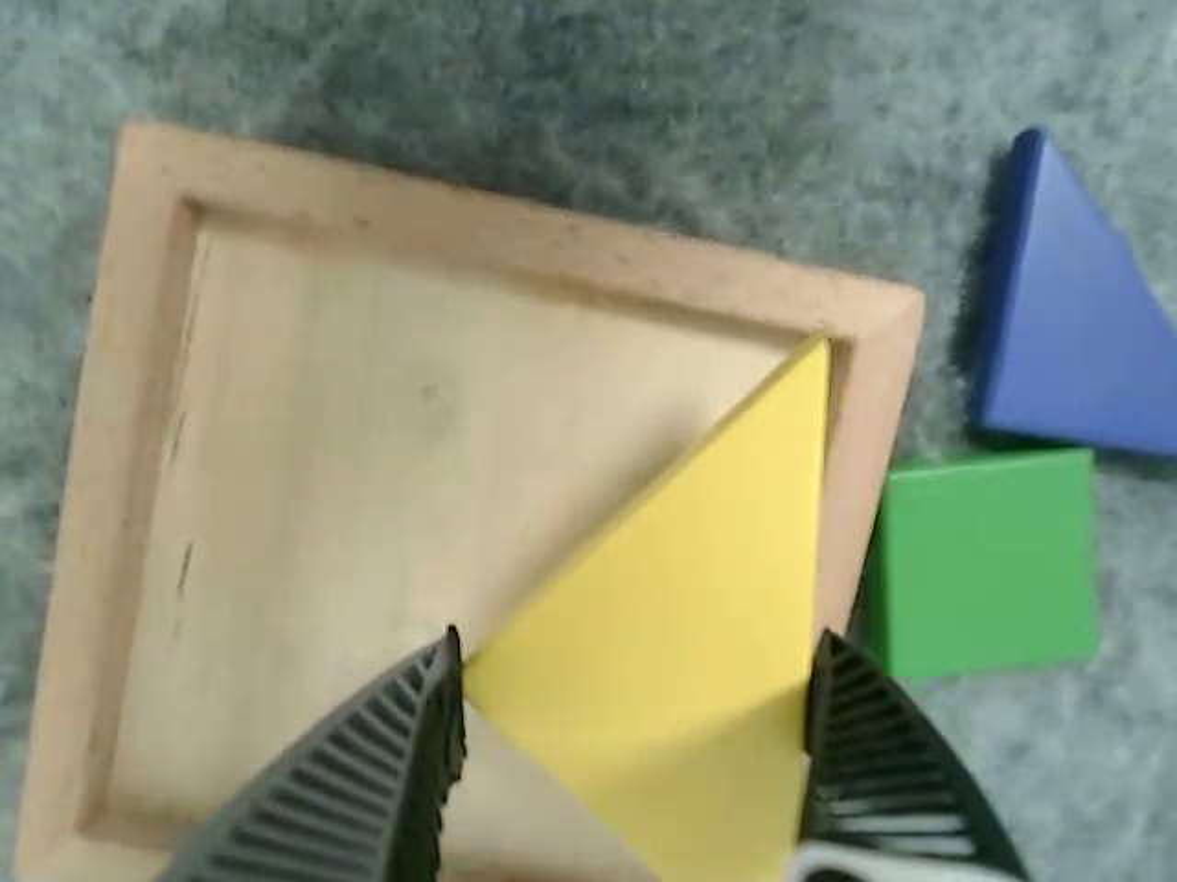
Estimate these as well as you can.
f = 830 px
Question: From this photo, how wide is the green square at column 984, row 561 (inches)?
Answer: Around 1.5in across.

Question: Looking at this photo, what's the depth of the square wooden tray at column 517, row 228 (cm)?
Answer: The camera is 12.5cm from the square wooden tray at column 517, row 228.

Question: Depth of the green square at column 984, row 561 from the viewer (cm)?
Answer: That's 14.1cm.

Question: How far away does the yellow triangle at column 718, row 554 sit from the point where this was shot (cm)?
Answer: Looks like 10.3cm.

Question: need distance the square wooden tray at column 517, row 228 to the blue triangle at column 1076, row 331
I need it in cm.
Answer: roughly 8.9cm

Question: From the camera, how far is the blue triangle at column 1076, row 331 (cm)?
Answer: Looks like 13.2cm.

